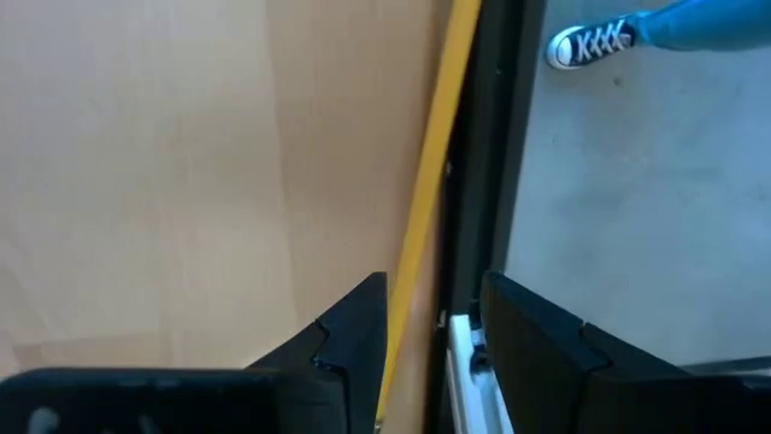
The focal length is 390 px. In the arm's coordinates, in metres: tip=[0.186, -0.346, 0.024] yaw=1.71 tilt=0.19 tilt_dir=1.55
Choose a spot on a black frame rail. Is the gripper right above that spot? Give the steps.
Black frame rail: at (483, 144)
Where the gripper would land: (410, 261)
Error right in the picture ≈ 0.022 m
Error up in the picture ≈ 0.036 m
Picture right, in the arm's axes = (cos(yaw), sin(yaw)) = (cos(1.71), sin(1.71)) = (-0.139, 0.990)
Picture up, in the arm's axes = (-sin(yaw), cos(yaw)) = (-0.990, -0.139)
Move = error right × picture right + error up × picture up = 0.022 × (-0.139, 0.990) + 0.036 × (-0.990, -0.139) = (-0.039, 0.017) m
New position = tip + move = (0.186, -0.346) + (-0.039, 0.017) = (0.147, -0.329) m
Length of the move = √((-0.039)² + 0.017²) = 0.043 m
Lined up (within 0.02 m)? 0.043 ≥ 0.02, so no
